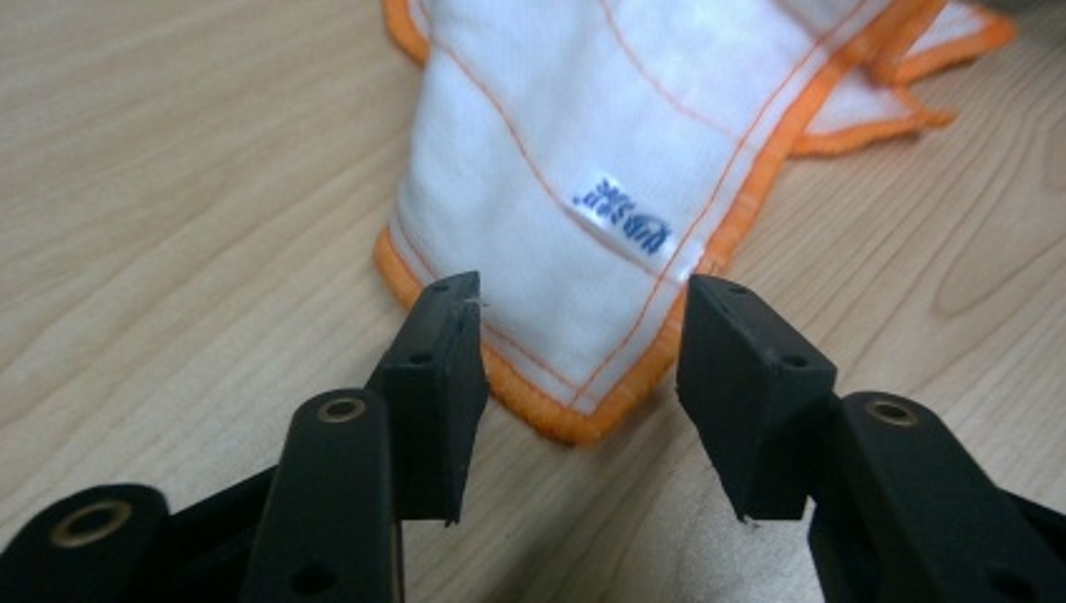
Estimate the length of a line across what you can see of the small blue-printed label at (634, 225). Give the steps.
Actual size ≈ 2.1 cm
Edge pixels: (591, 191), (662, 247)
Apparent size = sqrt((662 - 591)^2 + (247 - 191)^2) = 90 px
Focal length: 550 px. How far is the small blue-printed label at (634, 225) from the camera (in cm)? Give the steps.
Depth = focal length * actual size / apparent size = 550 * 2.1 / 90 = 12.8 cm
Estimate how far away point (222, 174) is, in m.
0.137
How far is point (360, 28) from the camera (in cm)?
16.4
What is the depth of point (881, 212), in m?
0.138
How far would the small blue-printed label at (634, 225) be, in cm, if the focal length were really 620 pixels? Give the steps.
Depth = focal length * actual size / apparent size = 620 * 2.1 / 90 = 14.5 cm
